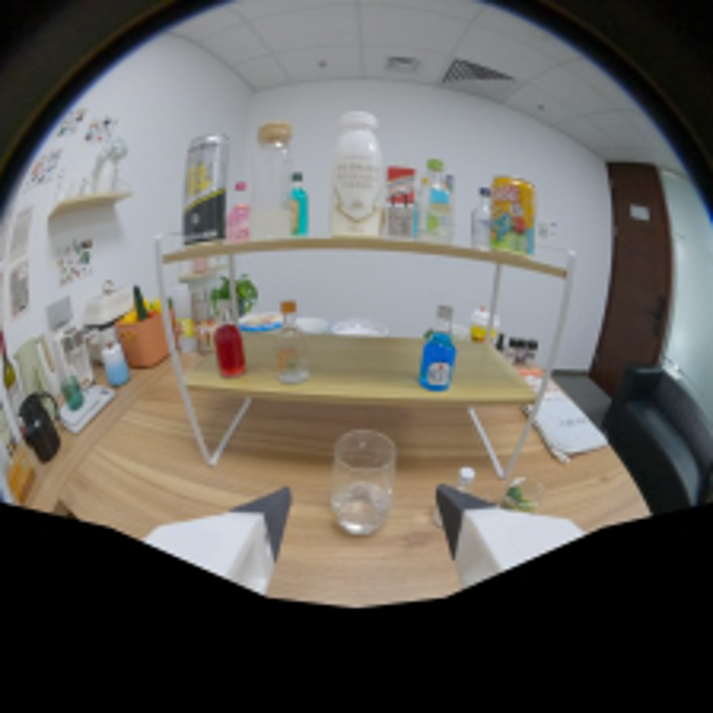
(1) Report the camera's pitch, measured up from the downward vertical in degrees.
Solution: 65
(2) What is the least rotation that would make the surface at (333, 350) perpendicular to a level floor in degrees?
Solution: 89
